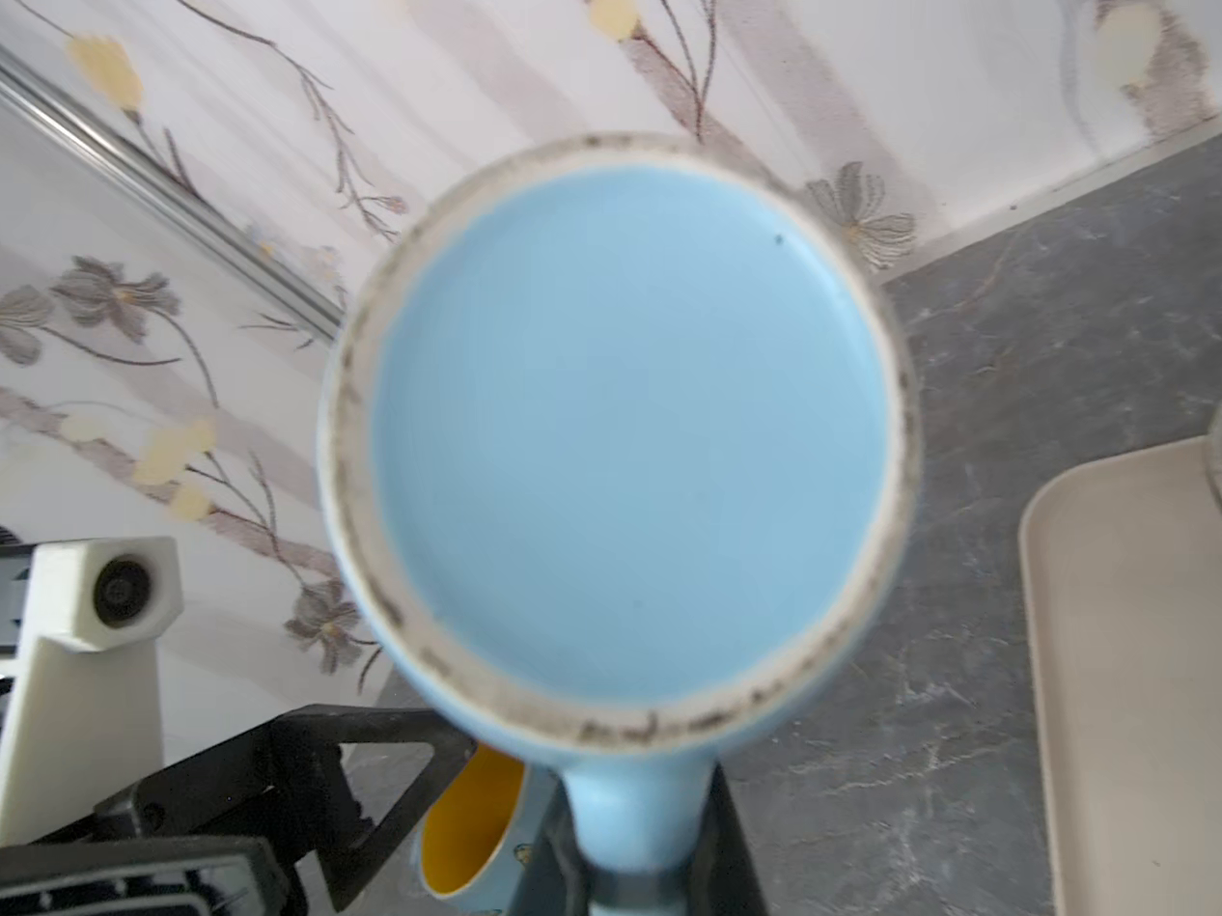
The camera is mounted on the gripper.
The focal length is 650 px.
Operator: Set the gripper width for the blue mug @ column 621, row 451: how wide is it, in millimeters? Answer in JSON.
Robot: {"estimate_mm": 50}
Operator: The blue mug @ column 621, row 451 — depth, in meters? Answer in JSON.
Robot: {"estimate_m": 0.058}
